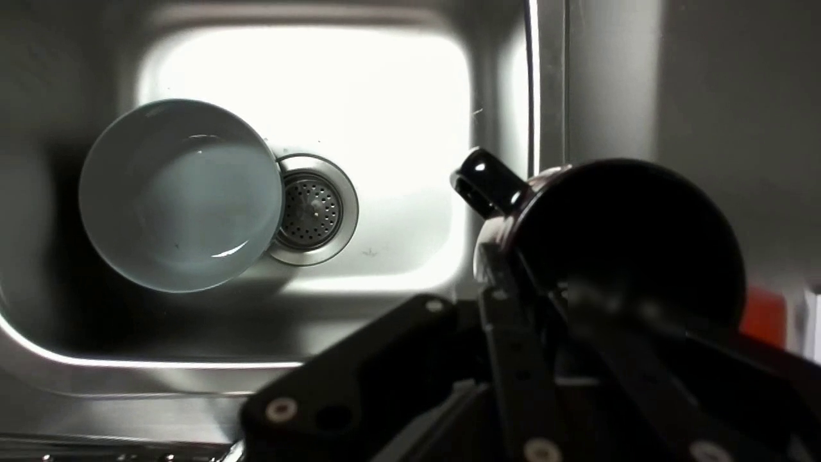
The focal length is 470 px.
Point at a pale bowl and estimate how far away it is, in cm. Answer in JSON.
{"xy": [176, 199], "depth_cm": 49.1}
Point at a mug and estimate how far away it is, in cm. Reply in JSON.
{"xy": [635, 218], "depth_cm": 18.9}
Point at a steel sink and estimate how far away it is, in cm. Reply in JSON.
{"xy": [411, 244], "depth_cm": 50.5}
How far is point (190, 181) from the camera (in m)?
0.493
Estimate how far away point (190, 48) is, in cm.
49.5
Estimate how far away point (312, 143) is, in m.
0.500
